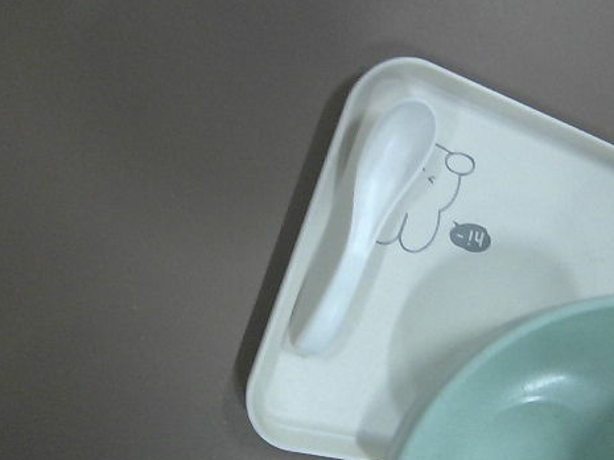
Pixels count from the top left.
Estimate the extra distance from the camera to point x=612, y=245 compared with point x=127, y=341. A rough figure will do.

3 in, approximately.

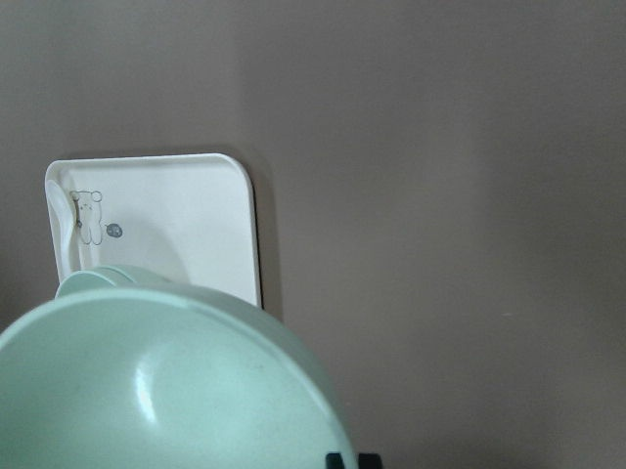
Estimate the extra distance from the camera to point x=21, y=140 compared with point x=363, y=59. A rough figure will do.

10 in, approximately.

